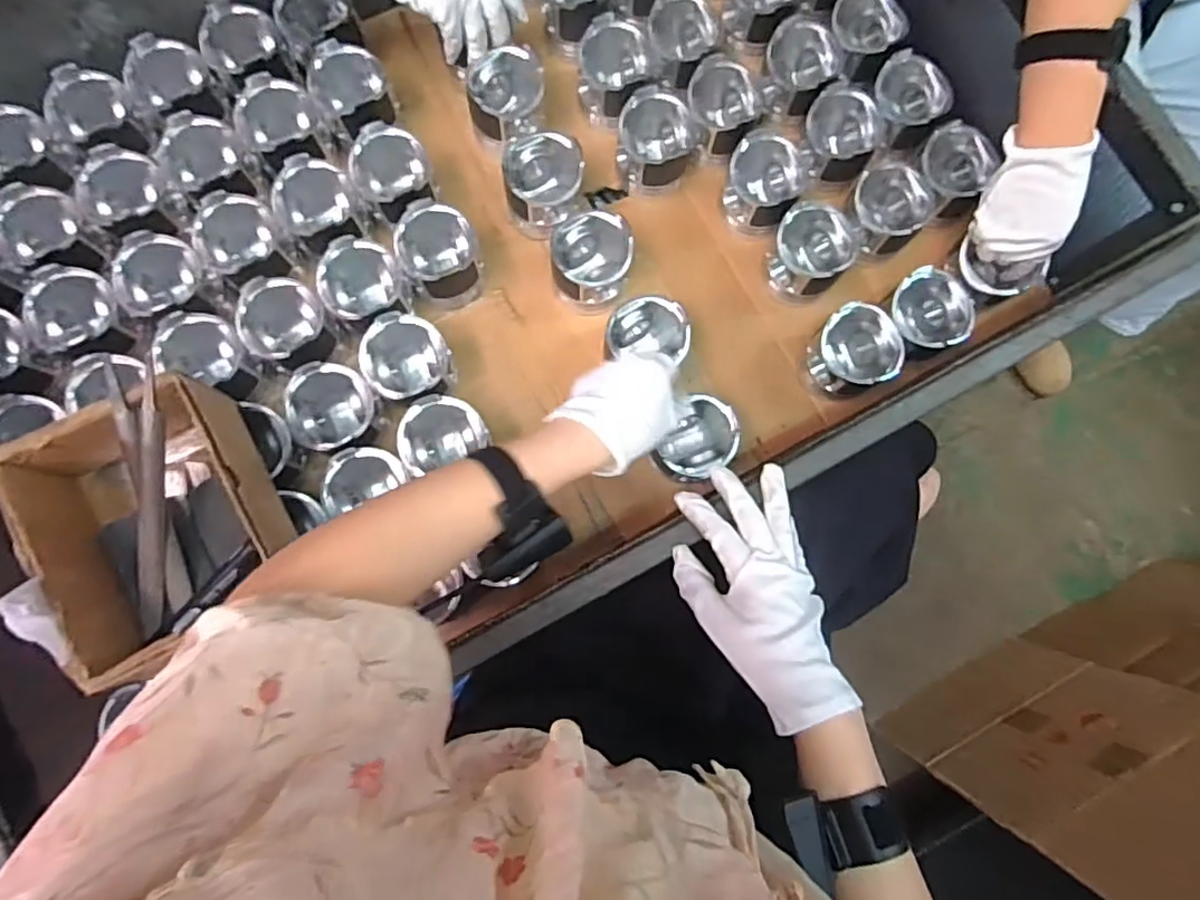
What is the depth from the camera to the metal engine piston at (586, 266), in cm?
68.2
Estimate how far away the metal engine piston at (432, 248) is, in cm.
68.0
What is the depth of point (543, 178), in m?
0.662
